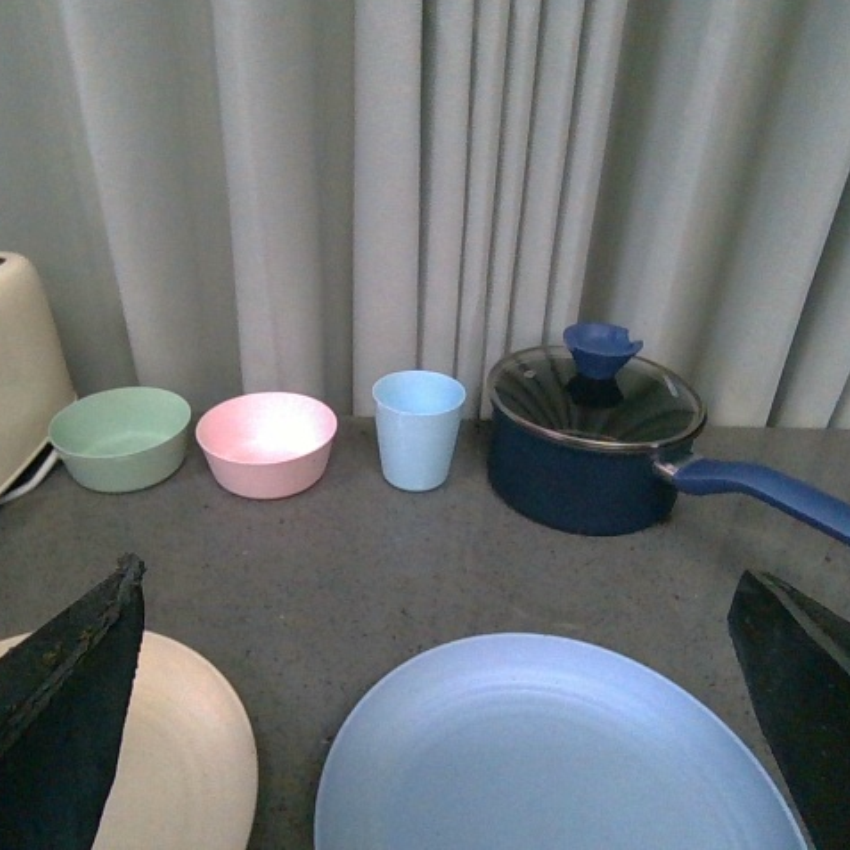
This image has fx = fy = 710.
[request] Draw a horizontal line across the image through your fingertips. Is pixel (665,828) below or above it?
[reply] In the image, pixel (665,828) is below the fingertips.
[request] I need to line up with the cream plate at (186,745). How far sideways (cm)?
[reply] 10.6 centimeters left.
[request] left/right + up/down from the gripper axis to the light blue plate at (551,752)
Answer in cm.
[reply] It's 8.7 centimeters right and 26.9 centimeters down in the gripper's frame.
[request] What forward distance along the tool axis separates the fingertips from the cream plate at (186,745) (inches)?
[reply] 6.3 inches along the approach axis.
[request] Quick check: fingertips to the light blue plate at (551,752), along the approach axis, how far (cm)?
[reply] About 16.6 centimeters along the axis.
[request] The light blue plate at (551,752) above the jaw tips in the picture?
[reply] No.
